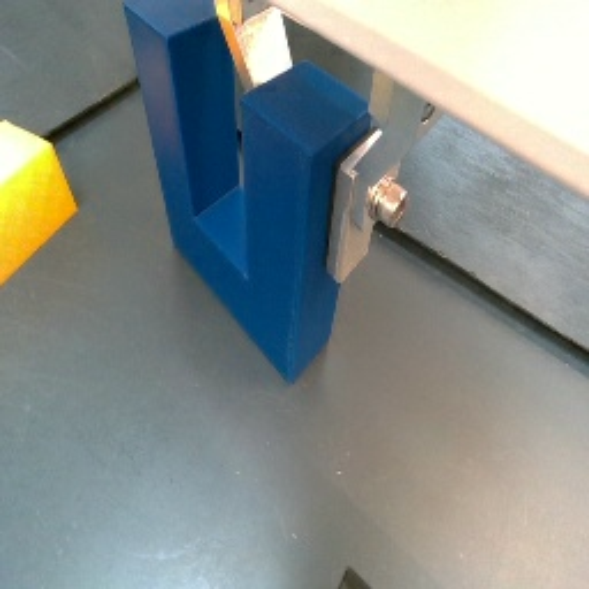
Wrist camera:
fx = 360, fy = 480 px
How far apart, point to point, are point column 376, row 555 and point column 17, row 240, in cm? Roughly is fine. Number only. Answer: 22
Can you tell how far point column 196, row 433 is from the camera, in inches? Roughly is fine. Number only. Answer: 6
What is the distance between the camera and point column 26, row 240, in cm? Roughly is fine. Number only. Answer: 20
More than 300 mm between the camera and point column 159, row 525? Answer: no
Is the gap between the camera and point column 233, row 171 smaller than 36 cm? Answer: yes
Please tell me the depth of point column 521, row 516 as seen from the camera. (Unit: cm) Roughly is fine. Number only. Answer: 15
